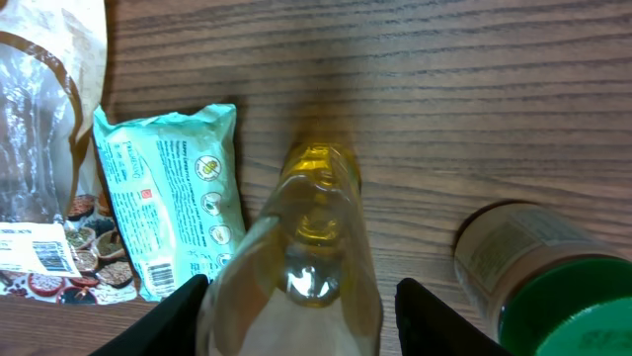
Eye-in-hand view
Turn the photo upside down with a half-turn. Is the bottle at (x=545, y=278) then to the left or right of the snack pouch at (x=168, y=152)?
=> left
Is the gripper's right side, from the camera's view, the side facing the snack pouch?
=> no
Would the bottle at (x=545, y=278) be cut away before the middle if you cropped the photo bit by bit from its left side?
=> no
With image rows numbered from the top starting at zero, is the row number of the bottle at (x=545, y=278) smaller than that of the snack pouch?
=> no
